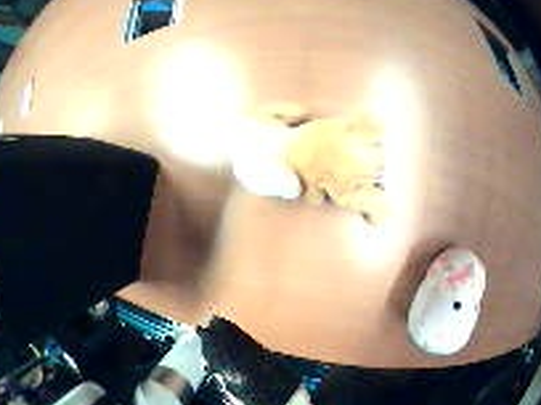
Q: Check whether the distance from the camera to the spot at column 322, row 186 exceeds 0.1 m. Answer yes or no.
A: yes
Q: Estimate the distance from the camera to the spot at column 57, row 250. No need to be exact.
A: 0.15 m
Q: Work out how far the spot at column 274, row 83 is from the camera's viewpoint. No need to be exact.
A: 0.28 m
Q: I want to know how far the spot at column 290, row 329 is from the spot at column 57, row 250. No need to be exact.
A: 0.38 m
